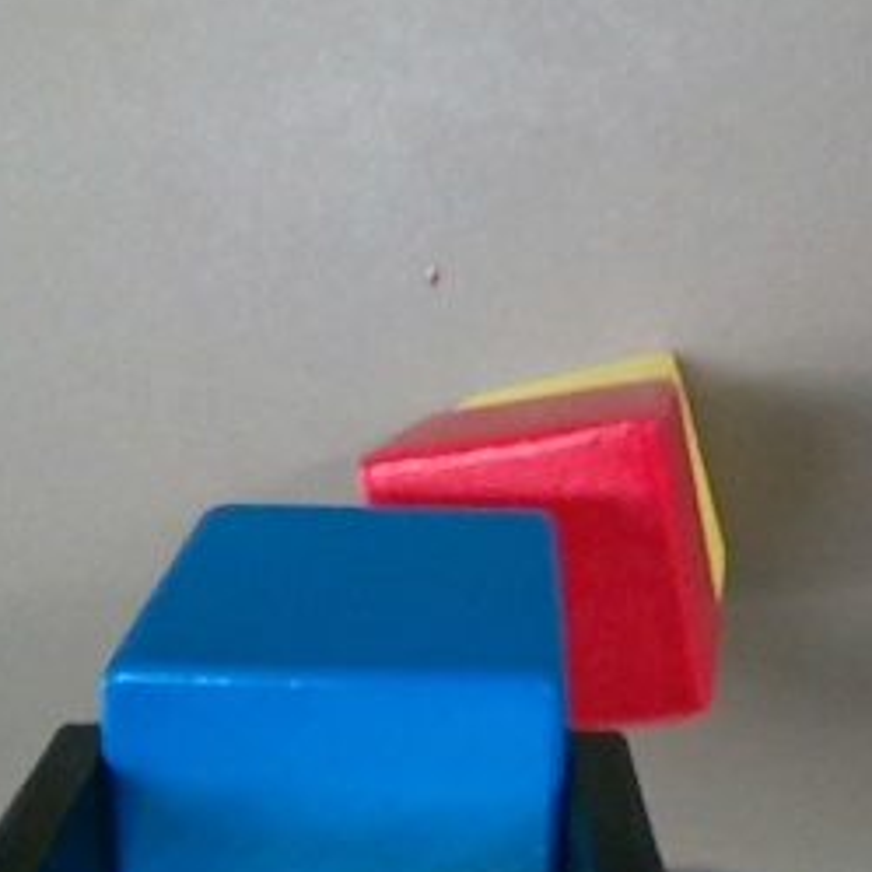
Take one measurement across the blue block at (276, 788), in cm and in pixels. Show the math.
True size: about 4.9 cm
Edge pixels: (108, 785), (567, 795)
Size in the image = sqrt((567 - 108)^2 + (795 - 785)^2) = 459 px
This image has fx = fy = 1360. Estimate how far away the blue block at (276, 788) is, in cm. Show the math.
Depth = focal length * true size / size in the image = 1360 * 4.9 / 459 = 14.5 cm
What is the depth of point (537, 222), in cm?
30.4
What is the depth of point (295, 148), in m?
0.316
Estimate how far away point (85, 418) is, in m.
0.332
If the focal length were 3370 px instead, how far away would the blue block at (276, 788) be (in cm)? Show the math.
Depth = focal length * true size / size in the image = 3370 * 4.9 / 459 = 36.0 cm
